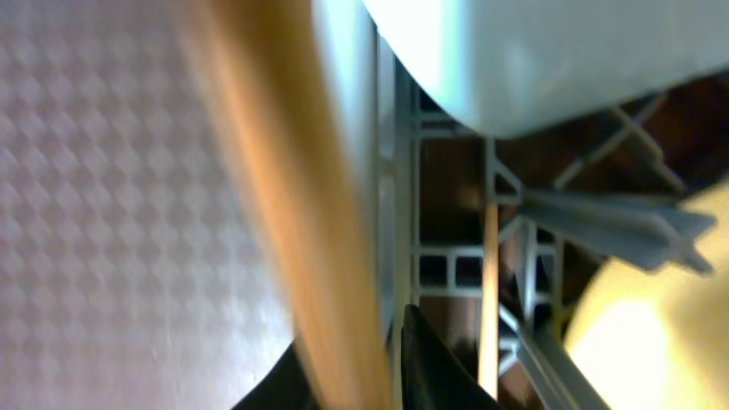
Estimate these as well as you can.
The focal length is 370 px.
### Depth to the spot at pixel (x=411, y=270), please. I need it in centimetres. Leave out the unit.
14.5

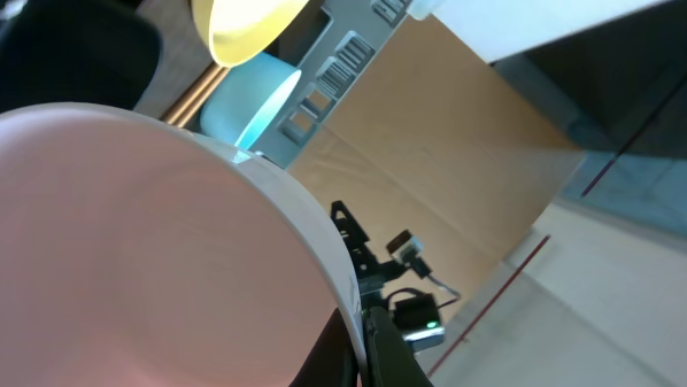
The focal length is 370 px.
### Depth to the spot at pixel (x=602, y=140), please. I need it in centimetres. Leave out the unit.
129.0

